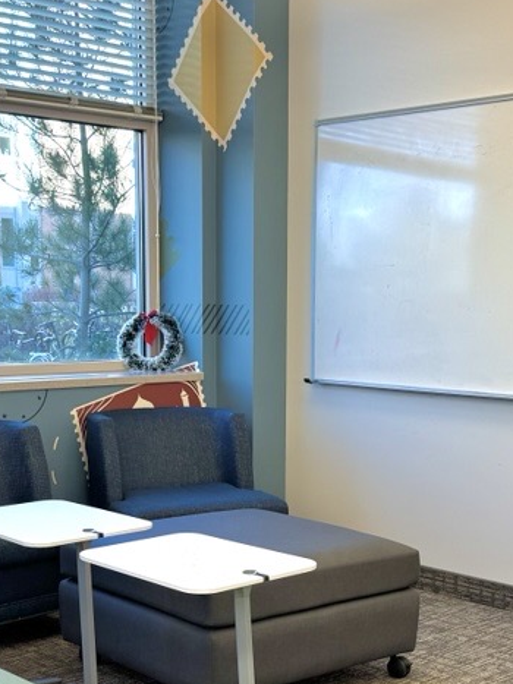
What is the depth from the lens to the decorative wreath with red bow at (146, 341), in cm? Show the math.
Opposite edges: (116, 341), (184, 341)
Real size across the view ≈ 32.5 cm
Size in the image = 184 − 116 = 68 px
Focal length ≈ 1150 px
Depth = focal length × real size / size in the image = 1150 × 32.5 / 68 = 549.6 cm
